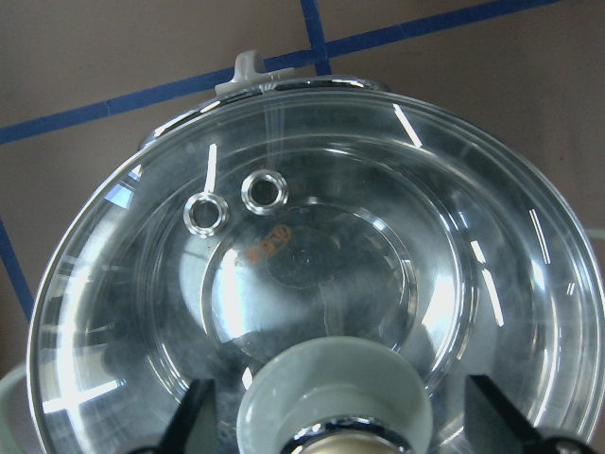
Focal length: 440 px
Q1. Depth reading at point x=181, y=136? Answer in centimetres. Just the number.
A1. 16.4

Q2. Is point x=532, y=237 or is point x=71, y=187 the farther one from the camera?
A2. point x=71, y=187

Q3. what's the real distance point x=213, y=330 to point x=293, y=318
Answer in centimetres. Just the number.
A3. 4.9

